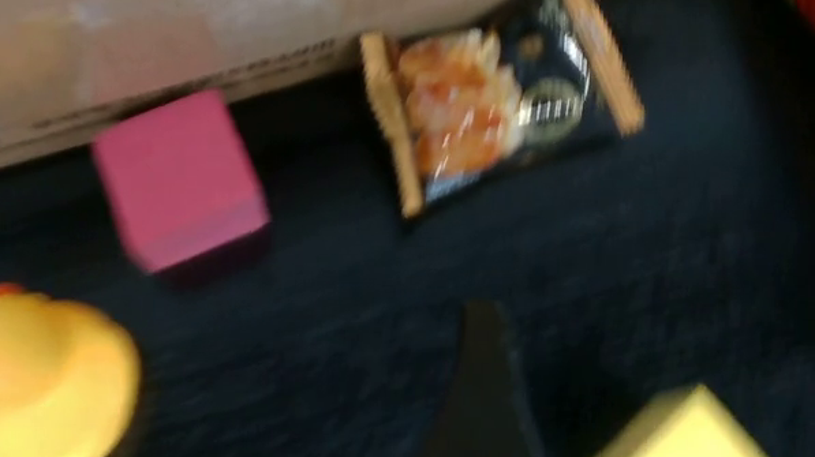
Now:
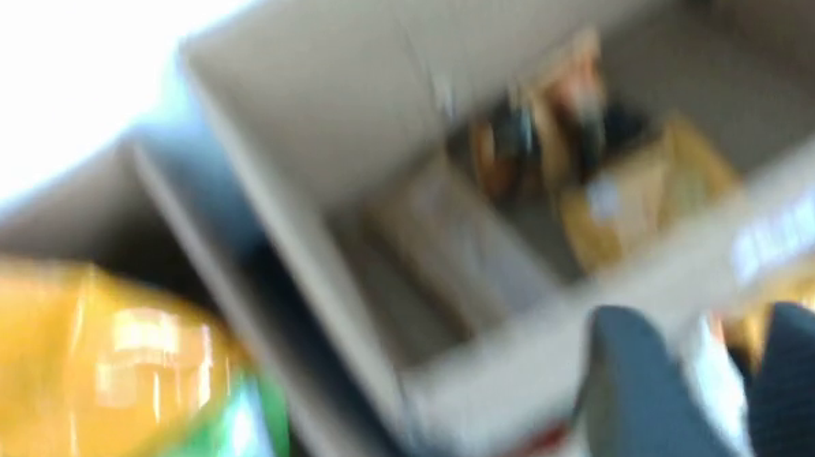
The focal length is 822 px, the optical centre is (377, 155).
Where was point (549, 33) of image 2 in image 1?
out of view
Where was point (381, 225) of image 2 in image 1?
out of view
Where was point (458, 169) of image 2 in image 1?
out of view
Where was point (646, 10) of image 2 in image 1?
out of view
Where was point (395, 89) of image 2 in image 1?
out of view
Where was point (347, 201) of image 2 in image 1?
out of view
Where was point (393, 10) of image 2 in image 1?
out of view
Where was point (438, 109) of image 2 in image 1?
out of view
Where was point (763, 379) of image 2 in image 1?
on the gripper
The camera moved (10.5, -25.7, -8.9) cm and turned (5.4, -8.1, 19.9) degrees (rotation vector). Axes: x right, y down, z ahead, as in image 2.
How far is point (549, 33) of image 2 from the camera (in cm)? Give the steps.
Match in image 1: out of view, so can't triangulate
Depth ≈ 51.8 cm
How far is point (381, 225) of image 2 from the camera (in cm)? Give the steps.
Match in image 1: out of view, so can't triangulate
Depth ≈ 52.1 cm
